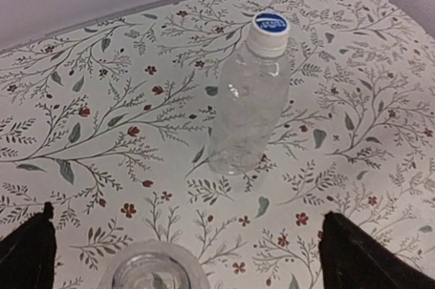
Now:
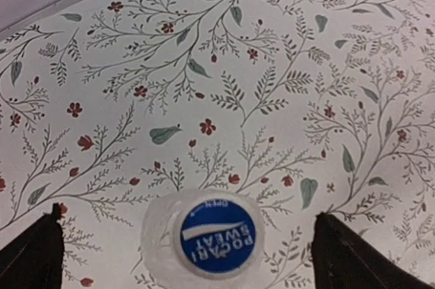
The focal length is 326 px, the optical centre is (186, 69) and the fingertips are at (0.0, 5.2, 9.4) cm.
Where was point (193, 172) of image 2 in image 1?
[236, 115]
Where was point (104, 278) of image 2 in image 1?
[162, 181]
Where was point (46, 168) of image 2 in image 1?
[125, 103]
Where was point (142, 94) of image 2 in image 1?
[201, 66]
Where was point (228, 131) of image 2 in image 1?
[261, 93]
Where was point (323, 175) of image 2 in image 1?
[330, 128]
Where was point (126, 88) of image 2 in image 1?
[189, 61]
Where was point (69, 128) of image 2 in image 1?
[146, 80]
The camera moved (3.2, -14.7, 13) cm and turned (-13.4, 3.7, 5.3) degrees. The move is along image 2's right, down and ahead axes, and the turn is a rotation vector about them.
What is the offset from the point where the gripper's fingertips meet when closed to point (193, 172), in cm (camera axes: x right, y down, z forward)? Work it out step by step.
In image 1: (236, 115)
Lens distortion: small
Corrected for the turn = (236, 115) rotated by (13.4, -3.7, -5.3) degrees = (215, 35)
Shift in y = 35 - 172 = -137 px
Pixels from centre = 35 - 69 = -34 px
Depth = (focal length * move down - pixels from centre * move ahead) / shift = (326 * (-14.7) - (-34) * 13) / (-137) = (-4792.2 - (-442)) / (-137) = -4350.2 / (-137) = 31.8 cm
Right of the camera ~ 0.7 cm
Down from the camera ~ 10.4 cm
From the fingertips = (right, down, depth) - fingertips = (0.7, 10.4, 31.8) - (0.0, 5.2, 9.4) = (0.7, 5.2, 22.4) cm
Is that point where the fingertips would close? no
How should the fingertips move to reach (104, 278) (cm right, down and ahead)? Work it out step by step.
In image 1: (162, 181)
Lens distortion: too large to triangulate
Estimated depth ~ 25.2 cm
Right of the camera ~ -7.5 cm
Down from the camera ~ 19.3 cm
From the fingertips = (right, down, depth) - fingertips = (-7.5, 19.3, 25.2) - (0.0, 5.2, 9.4) = (-7.5, 14.1, 15.8) cm
Is that point where the fingertips would close? no
